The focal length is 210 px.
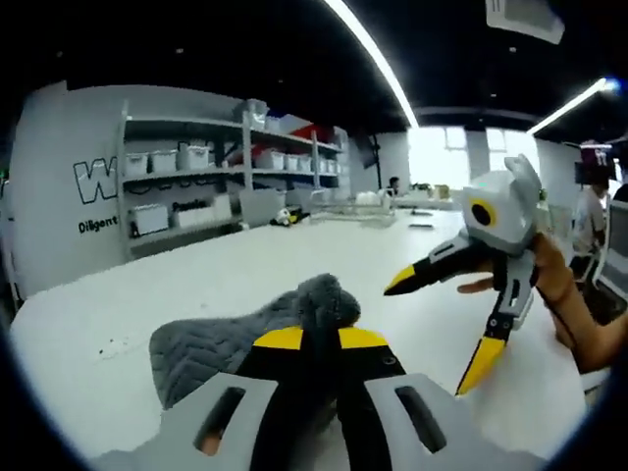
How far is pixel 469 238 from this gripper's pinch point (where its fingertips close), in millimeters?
191

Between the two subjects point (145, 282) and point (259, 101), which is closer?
point (145, 282)

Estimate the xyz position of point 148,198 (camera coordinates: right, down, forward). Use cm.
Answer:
(-197.6, -42.5, 179.7)

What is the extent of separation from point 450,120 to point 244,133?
5.369 m

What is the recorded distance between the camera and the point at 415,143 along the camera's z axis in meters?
5.110

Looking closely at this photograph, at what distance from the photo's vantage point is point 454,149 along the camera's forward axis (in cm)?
451.0

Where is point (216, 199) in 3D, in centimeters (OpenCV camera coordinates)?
(-121.2, -42.2, 223.9)

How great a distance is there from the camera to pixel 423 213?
55.56 inches

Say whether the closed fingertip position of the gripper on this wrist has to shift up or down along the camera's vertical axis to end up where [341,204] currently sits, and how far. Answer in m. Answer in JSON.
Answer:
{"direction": "up", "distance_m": 0.210}

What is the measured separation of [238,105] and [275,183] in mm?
1550

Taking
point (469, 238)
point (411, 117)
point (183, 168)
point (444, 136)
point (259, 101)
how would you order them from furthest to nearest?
point (444, 136)
point (411, 117)
point (259, 101)
point (183, 168)
point (469, 238)

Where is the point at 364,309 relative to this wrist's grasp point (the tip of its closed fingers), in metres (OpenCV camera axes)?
(0.076, 0.068, 0.188)

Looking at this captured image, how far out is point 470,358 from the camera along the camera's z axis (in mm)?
163

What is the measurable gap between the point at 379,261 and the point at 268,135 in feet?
9.301

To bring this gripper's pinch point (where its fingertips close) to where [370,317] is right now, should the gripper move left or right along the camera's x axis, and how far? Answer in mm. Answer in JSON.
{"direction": "right", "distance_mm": 81}

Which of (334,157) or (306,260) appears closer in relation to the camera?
(306,260)

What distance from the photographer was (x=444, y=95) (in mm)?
3294

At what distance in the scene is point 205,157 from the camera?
74.40 inches

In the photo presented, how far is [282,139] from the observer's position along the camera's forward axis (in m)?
3.048

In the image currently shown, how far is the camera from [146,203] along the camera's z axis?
5.842 feet

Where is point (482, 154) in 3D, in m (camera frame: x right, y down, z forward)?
(4.540, -2.234, 4.104)

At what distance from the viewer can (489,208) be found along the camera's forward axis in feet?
0.445

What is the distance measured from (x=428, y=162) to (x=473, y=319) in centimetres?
599.3

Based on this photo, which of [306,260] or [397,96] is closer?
[306,260]

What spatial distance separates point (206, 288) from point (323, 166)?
12.526 ft

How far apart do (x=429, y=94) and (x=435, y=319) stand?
5176 millimetres

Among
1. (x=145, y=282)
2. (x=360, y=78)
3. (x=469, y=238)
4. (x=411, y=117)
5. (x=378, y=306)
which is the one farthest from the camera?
(x=411, y=117)
